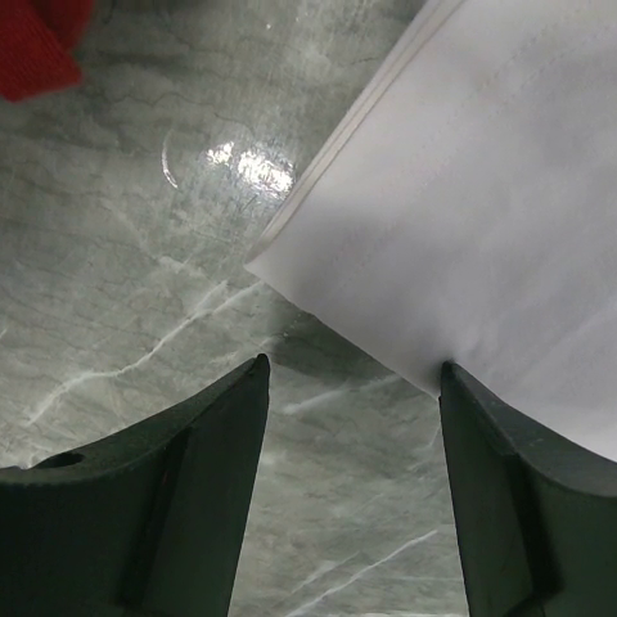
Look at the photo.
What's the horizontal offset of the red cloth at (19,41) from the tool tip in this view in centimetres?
Left by 4.5cm

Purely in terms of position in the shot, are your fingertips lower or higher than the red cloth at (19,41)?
Lower

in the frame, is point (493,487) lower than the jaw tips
Yes

